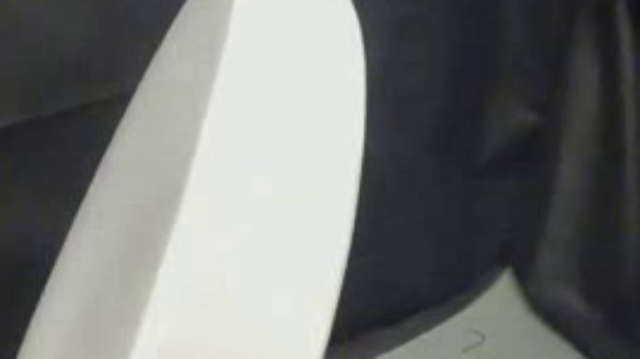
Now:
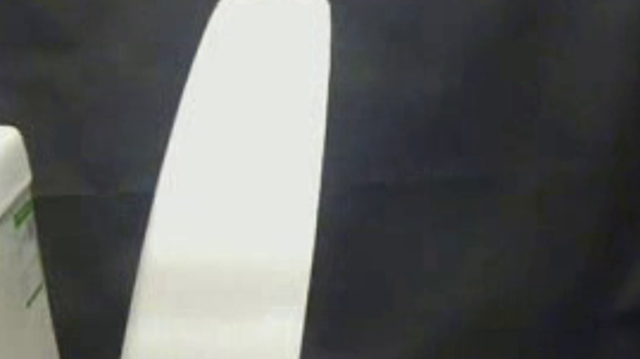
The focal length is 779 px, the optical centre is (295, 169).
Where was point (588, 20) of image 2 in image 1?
out of view
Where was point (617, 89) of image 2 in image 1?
out of view
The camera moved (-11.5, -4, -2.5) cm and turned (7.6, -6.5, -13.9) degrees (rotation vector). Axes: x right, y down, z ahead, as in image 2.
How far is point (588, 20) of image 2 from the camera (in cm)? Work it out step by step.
In image 1: out of view, so can't triangulate
Depth by eye ≈ 115.2 cm
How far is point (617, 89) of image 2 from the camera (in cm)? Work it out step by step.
In image 1: out of view, so can't triangulate
Depth by eye ≈ 117.6 cm
